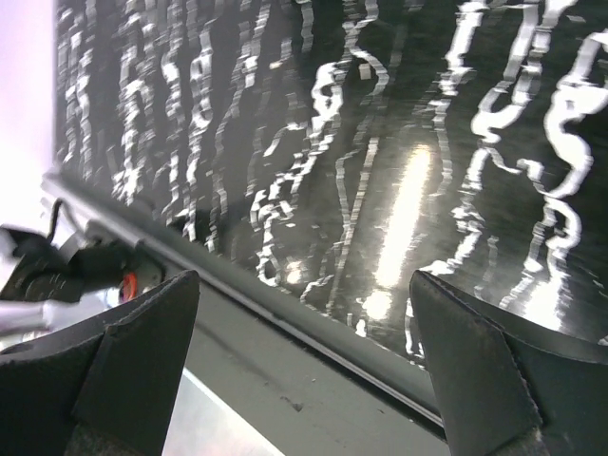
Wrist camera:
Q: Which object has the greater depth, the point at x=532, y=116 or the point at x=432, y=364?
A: the point at x=532, y=116
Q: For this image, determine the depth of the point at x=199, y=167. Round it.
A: 0.40 m
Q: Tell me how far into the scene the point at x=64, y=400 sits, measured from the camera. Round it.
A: 0.07 m
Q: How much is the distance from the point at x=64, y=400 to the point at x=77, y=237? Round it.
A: 0.62 m
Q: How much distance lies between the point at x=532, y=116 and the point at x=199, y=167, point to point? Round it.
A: 0.31 m
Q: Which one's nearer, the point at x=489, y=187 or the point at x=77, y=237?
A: the point at x=489, y=187
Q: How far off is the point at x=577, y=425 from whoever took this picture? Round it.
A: 0.06 m
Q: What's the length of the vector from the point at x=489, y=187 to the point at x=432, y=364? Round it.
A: 0.15 m
